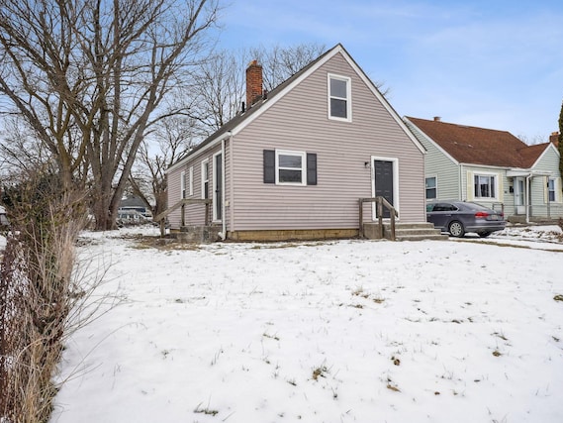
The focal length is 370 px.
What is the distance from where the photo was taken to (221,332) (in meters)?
3.63

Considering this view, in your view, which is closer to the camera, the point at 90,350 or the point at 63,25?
the point at 90,350

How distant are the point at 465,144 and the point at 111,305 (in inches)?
915

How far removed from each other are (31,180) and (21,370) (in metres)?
1.73

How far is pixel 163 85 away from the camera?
17614mm

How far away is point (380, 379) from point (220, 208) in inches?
407

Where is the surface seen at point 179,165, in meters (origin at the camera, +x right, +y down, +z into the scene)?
(-4.82, -2.16, 17.80)

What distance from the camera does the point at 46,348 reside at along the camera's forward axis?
2.62 m

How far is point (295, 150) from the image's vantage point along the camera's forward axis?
12.2m

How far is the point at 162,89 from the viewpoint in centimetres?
1809

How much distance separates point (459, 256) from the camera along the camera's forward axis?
26.8 feet

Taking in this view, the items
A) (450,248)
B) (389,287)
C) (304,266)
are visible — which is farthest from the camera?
(450,248)

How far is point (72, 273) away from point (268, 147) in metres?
9.00

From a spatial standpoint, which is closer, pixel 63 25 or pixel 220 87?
pixel 63 25

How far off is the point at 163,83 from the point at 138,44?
252 centimetres

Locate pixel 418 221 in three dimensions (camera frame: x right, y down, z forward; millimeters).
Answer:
(5269, 379, 14240)

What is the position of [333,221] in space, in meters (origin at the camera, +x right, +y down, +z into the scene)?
(1.79, 0.34, 12.69)

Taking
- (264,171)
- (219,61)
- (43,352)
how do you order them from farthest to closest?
(219,61)
(264,171)
(43,352)

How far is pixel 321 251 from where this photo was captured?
29.7ft

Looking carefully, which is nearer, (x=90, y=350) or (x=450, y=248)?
(x=90, y=350)

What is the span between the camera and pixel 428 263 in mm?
7257

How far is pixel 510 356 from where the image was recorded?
3343 mm

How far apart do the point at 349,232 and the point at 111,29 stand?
1375 cm
